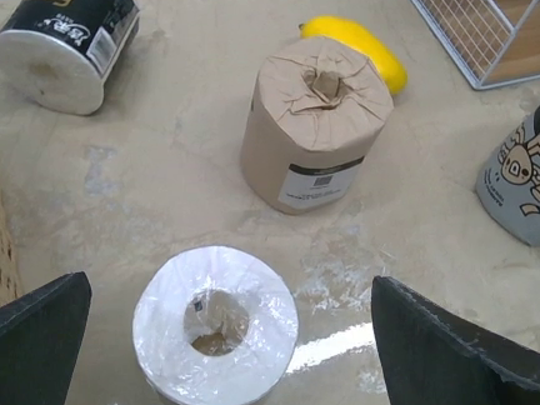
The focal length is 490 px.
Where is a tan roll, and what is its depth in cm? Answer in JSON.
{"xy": [320, 106], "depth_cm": 36.0}
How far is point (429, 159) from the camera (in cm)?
49.0
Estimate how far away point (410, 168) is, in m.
0.482
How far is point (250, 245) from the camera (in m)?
0.429
